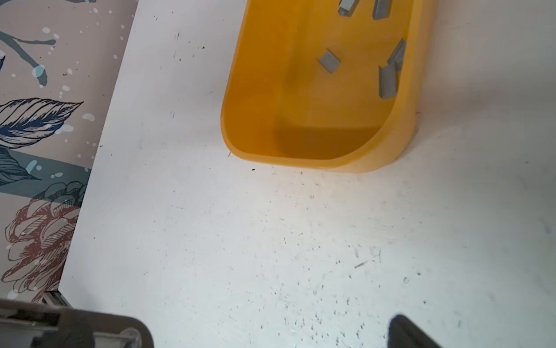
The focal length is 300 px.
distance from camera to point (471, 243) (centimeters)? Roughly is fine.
The camera is 21 centimeters from point (471, 243).
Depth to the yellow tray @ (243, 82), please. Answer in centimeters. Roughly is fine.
29 centimeters or so.
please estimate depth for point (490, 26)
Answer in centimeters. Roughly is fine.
23 centimeters.
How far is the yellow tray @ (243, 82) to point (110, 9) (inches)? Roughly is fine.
Around 25 inches.
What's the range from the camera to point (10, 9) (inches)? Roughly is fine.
That's 21 inches.
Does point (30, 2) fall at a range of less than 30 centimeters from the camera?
No.
